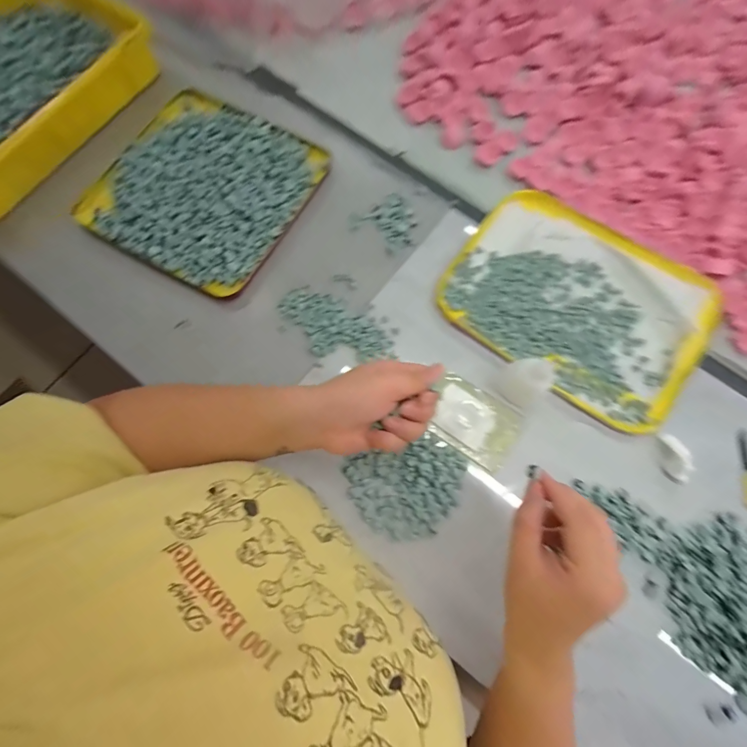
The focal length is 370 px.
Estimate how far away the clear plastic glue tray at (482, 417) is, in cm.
39.3
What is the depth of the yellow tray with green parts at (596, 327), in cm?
42.1
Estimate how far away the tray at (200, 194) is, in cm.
46.9
